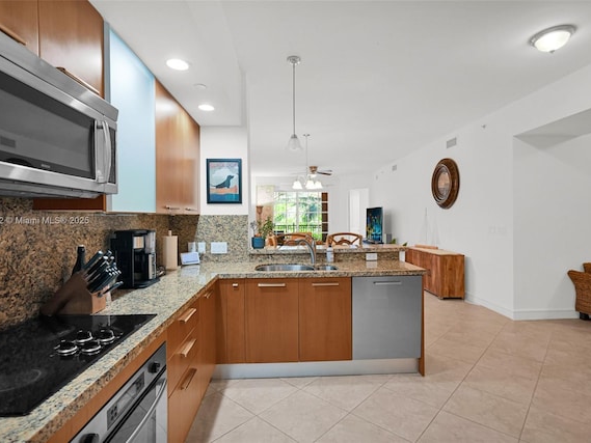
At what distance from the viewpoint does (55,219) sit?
150 centimetres

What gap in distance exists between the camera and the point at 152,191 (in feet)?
6.19

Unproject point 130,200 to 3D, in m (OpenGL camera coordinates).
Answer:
(-0.86, 0.11, -1.62)

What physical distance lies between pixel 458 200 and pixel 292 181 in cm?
593

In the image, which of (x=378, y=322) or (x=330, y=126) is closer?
(x=378, y=322)

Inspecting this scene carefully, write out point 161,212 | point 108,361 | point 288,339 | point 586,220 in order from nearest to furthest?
point 108,361 → point 161,212 → point 288,339 → point 586,220

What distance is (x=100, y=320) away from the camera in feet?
4.27

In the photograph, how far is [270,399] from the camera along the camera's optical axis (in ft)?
7.12

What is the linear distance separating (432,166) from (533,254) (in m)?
2.46

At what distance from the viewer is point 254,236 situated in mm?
3152

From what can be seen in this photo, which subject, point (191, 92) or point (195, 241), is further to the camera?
point (195, 241)

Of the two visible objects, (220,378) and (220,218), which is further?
(220,218)

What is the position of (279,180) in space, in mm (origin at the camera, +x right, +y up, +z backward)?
(-519, 1363, -10241)

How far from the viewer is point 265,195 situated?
1021 cm

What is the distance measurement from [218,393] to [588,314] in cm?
445

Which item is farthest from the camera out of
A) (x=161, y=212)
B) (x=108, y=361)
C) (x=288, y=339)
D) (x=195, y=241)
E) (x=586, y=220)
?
(x=586, y=220)

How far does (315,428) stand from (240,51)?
282cm

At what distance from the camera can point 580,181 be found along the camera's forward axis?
398 cm

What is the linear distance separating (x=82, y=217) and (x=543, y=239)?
483 cm

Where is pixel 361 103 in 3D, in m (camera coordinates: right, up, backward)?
(0.82, 1.47, -3.90)

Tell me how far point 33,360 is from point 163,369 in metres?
0.47

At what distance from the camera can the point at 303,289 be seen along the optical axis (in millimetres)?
2375

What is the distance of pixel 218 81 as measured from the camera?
6.83ft
